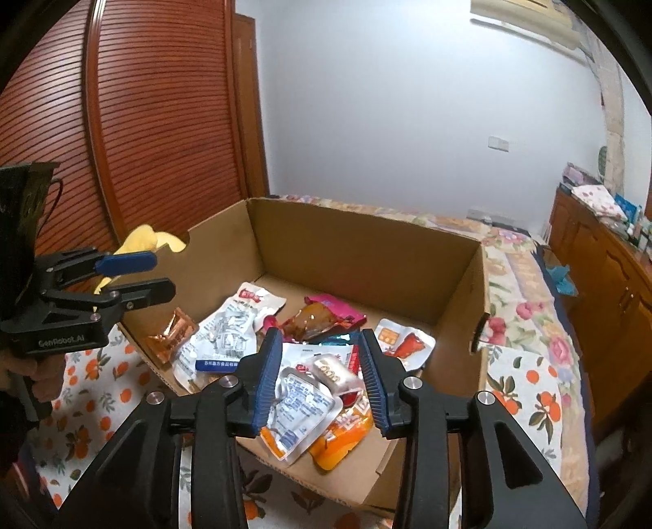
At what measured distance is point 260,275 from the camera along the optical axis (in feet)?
1.239

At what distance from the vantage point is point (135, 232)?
571 mm

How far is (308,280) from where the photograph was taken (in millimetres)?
345

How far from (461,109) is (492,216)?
2.798ft

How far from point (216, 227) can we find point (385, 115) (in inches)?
68.80

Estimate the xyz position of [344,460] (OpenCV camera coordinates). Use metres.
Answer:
(0.021, 0.158, 0.163)

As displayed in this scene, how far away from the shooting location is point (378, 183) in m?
1.869

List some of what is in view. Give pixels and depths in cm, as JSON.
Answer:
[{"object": "silver packet", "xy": [302, 407], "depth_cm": 18.3}, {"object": "white-wrapped bar", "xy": [334, 372], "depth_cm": 19.6}, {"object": "louvred wooden door", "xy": [163, 122], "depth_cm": 67.2}, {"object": "open cardboard box", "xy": [346, 252], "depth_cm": 29.2}, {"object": "orange packet", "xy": [346, 440], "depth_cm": 16.9}, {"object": "pink packet", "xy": [322, 318], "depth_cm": 26.7}]

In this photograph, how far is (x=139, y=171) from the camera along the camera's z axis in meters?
0.655

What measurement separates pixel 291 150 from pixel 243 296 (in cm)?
197.4

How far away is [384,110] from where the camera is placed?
1.515 metres

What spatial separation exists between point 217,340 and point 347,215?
0.192 metres

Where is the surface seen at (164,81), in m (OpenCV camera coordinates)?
(-0.574, -0.694, 0.592)

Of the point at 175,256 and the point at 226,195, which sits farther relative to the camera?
the point at 226,195

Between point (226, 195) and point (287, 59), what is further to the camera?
point (287, 59)

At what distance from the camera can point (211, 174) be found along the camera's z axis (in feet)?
3.212

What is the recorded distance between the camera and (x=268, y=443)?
6.71 inches

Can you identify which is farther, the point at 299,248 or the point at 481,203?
the point at 481,203
